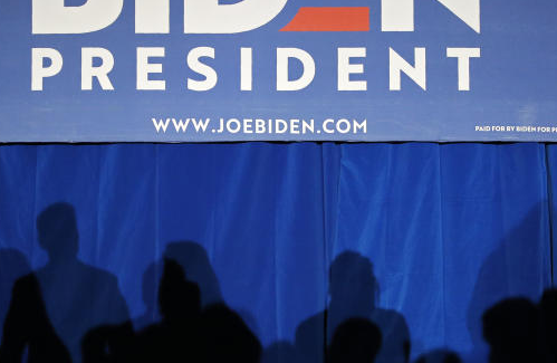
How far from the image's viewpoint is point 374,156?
277cm

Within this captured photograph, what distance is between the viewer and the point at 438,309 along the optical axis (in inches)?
107

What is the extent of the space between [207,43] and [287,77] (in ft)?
1.42

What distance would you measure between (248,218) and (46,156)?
107cm

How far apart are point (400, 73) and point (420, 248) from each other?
877 millimetres

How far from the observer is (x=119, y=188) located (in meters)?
2.81

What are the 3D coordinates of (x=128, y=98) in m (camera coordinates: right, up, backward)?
(-0.73, 0.41, -2.72)

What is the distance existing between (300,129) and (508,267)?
4.08 feet

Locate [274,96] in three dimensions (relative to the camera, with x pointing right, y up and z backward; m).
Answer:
(-0.02, 0.42, -2.71)

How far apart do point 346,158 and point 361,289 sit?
26.2 inches

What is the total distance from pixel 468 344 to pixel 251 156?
143 cm

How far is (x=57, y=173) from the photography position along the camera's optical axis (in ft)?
9.22

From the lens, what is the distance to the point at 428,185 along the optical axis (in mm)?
2756

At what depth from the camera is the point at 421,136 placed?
2.70m

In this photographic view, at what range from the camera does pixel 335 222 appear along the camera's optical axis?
2.75 metres

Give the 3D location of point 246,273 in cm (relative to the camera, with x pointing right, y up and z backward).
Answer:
(-16, -46, -277)

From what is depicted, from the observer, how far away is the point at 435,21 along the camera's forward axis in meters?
2.71

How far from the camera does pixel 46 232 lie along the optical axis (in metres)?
2.79
